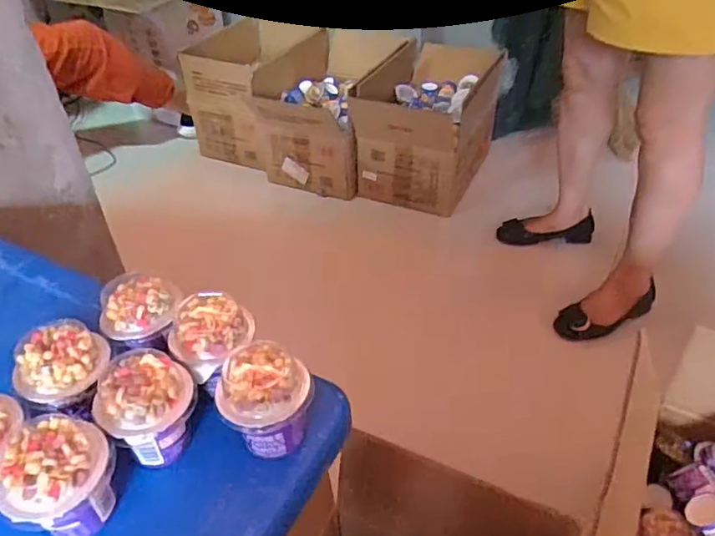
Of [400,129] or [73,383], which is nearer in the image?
[73,383]

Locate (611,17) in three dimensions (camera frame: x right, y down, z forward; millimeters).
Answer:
(375, -370, 836)

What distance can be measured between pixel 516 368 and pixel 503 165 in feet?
1.757

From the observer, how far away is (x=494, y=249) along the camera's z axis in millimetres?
1537

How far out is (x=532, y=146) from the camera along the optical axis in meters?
1.505

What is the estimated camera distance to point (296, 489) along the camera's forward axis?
425 mm

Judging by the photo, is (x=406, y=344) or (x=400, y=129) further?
(x=406, y=344)

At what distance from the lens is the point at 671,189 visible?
3.253 feet

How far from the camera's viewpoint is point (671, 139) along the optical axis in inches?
38.04

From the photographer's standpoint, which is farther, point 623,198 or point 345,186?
point 345,186

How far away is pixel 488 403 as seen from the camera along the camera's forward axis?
153.2 cm

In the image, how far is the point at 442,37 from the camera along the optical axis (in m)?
1.843

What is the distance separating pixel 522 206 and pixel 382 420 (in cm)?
75.4

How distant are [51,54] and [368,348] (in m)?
1.226

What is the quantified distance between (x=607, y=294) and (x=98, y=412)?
3.328 ft

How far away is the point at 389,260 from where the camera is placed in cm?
172.4

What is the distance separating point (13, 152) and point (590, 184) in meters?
1.151

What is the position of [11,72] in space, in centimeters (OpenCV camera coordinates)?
(-44.6, -25.3, 72.8)

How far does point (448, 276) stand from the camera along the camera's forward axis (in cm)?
162.7

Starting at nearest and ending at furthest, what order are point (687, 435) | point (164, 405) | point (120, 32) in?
point (164, 405)
point (687, 435)
point (120, 32)

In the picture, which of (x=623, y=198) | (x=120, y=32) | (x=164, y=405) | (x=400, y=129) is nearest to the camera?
(x=164, y=405)

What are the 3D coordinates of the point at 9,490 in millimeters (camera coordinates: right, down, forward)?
(-214, 137, 348)

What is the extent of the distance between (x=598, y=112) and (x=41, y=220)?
3.418ft
